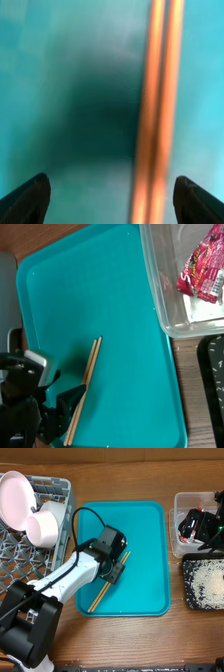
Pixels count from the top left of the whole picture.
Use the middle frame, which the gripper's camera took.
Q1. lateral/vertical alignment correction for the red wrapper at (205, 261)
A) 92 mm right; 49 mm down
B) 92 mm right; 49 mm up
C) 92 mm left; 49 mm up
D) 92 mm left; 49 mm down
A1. B) 92 mm right; 49 mm up

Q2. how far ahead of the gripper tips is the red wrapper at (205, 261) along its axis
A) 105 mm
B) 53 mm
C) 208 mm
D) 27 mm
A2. C) 208 mm

